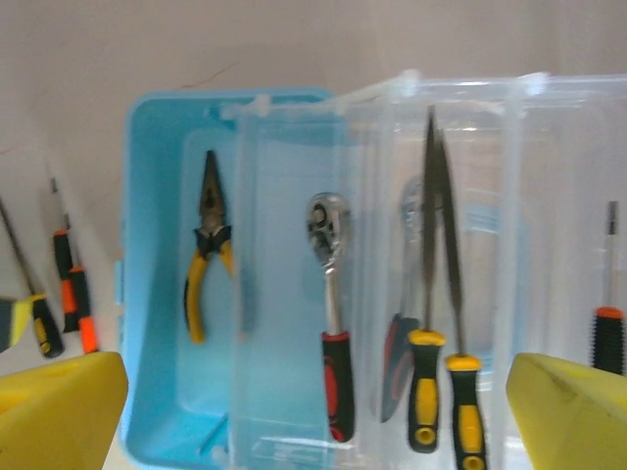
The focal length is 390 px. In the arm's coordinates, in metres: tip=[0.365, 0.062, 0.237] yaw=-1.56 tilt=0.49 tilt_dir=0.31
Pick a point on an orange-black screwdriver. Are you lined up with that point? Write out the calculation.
Orange-black screwdriver: at (607, 338)
Going straight down, the gripper lands at: (350, 290)
Offset right in the picture: about 0.122 m
Offset up in the picture: about -0.014 m
Picture right, in the arm's axes = (cos(yaw), sin(yaw)) = (cos(-1.56), sin(-1.56)) = (0.011, -1.000)
Picture up, in the arm's axes = (-sin(yaw), cos(yaw)) = (1.000, 0.011)
Move = offset right * picture right + offset up * picture up = 0.122 * (0.011, -1.000) + (-0.014) * (1.000, 0.011) = (-0.013, -0.122) m
Goal = tip + move = (0.365, 0.062) + (-0.013, -0.122) = (0.352, -0.060) m
Distance to move = sqrt((-0.013)^2 + (-0.122)^2) = 0.123 m
Lined up (within 0.02 m)? 0.123 >= 0.02, so no
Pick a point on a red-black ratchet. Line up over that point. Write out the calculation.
Red-black ratchet: at (333, 333)
Going straight down, the gripper lands at: (350, 290)
Offset right in the picture: about -0.010 m
Offset up in the picture: about -0.026 m
Picture right, in the arm's axes = (cos(yaw), sin(yaw)) = (cos(-1.56), sin(-1.56)) = (0.011, -1.000)
Picture up, in the arm's axes = (-sin(yaw), cos(yaw)) = (1.000, 0.011)
Move = offset right * picture right + offset up * picture up = -0.010 * (0.011, -1.000) + (-0.026) * (1.000, 0.011) = (-0.026, 0.010) m
Goal = tip + move = (0.365, 0.062) + (-0.026, 0.010) = (0.339, 0.072) m
Distance to move = sqrt((-0.026)^2 + 0.010^2) = 0.028 m
Lined up before moving (within 0.02 m)? 0.028 >= 0.02, so no
